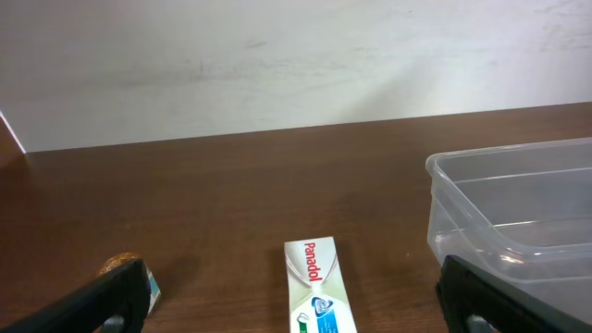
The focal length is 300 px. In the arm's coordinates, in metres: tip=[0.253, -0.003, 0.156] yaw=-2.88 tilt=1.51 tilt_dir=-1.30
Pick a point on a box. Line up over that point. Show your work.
Box: pixel (319, 303)
Spot straight below the gripper: below the picture
Gap right in the picture ≈ 0.008 m
Gap up in the picture ≈ 0.087 m
Picture right, in the arm's axes = (cos(yaw), sin(yaw)) = (cos(-2.88), sin(-2.88)) = (-0.966, -0.259)
Picture up, in the arm's axes = (-sin(yaw), cos(yaw)) = (0.259, -0.966)
Move = gap right × picture right + gap up × picture up = 0.008 × (-0.966, -0.259) + 0.087 × (0.259, -0.966) = (0.015, -0.086) m
Target = tip + move = (0.253, -0.003) + (0.015, -0.086) = (0.268, -0.089) m
Distance to move = √(0.015² + (-0.086)²) = 0.087 m
Lined up already (within 0.02 m)? 0.087 ≥ 0.02, so no
